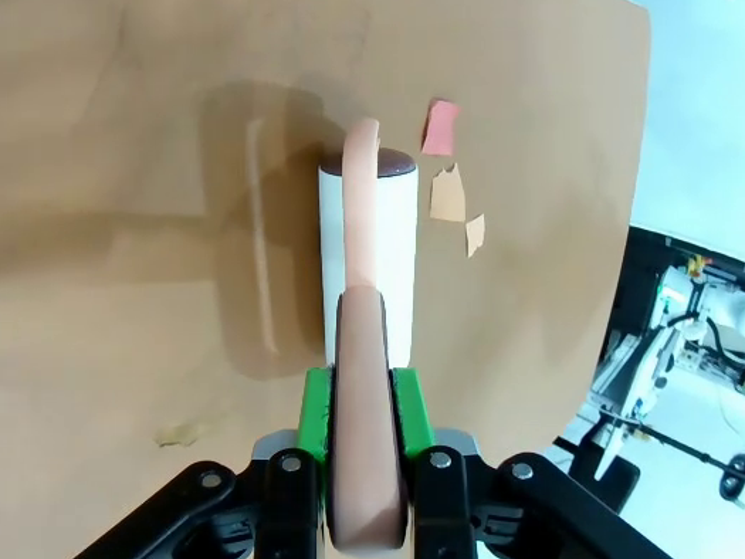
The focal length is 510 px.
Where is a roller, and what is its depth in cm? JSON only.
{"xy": [366, 186], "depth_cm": 16.9}
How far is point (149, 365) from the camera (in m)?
0.188
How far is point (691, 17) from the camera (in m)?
0.965
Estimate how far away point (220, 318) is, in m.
0.206
